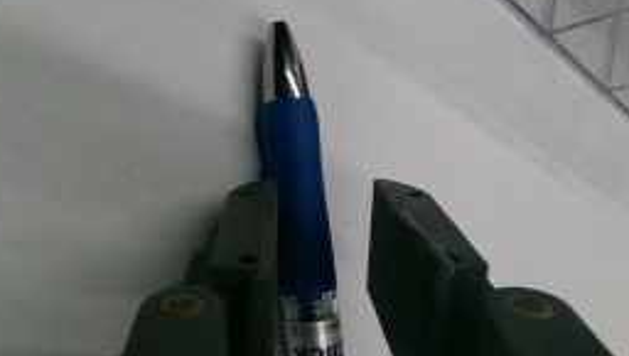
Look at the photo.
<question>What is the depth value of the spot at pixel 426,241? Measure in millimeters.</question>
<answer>81</answer>
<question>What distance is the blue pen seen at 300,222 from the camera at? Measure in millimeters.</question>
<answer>95</answer>
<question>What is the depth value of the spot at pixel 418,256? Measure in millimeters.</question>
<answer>82</answer>
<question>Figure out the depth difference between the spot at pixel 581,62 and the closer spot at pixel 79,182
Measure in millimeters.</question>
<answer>100</answer>
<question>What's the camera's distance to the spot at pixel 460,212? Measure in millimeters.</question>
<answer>151</answer>
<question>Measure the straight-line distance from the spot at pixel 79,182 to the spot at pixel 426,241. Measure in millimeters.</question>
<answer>58</answer>
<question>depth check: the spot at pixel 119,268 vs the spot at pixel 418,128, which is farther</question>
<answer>spot at pixel 418,128</answer>
